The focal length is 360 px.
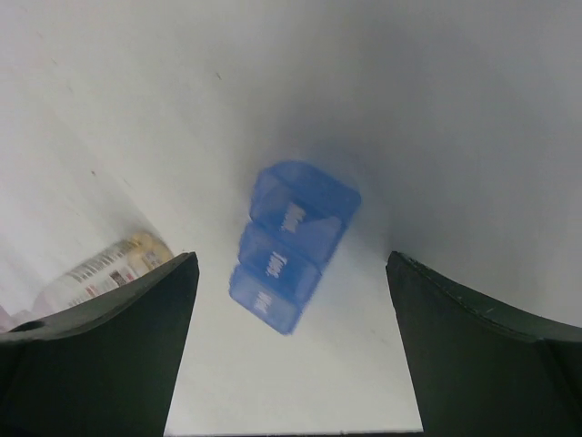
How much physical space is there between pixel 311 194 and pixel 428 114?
54 millimetres

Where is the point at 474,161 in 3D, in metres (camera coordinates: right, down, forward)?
(0.059, -0.020, 0.117)

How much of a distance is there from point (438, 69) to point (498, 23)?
1.9 cm

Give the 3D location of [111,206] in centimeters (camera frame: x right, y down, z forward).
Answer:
(-13.4, -1.1, 25.7)

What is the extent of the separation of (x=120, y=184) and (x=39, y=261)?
0.260 meters

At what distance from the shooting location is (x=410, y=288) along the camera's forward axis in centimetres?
12.2

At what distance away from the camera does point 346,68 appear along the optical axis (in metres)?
0.124

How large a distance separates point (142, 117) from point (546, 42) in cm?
18.0

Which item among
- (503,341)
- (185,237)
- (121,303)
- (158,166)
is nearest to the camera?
(503,341)

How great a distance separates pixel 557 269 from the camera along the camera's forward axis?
0.120 m

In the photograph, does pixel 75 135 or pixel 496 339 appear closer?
pixel 496 339

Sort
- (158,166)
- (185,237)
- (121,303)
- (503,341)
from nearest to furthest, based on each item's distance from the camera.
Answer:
(503,341) < (121,303) < (158,166) < (185,237)

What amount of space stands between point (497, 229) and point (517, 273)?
1.9cm

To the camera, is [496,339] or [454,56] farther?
[454,56]

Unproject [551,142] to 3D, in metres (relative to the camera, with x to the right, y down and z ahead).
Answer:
(0.075, -0.023, 0.103)

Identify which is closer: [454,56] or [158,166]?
[454,56]

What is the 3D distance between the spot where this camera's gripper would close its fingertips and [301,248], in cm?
0.7

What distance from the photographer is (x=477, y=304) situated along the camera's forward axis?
0.088m

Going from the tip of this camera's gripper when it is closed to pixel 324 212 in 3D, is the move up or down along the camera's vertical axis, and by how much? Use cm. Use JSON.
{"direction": "up", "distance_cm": 2.0}

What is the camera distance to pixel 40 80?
0.226 metres

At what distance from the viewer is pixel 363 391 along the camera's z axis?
0.686 feet

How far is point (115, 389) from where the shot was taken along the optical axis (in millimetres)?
82

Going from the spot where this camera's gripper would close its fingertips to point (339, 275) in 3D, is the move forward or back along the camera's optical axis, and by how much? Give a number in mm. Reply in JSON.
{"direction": "forward", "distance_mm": 24}

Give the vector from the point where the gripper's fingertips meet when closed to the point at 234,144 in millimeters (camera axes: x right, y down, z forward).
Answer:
(-27, -53, 18)

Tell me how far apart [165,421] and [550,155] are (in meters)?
0.145

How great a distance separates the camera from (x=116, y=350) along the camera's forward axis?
0.271 feet

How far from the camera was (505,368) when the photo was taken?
0.067 meters
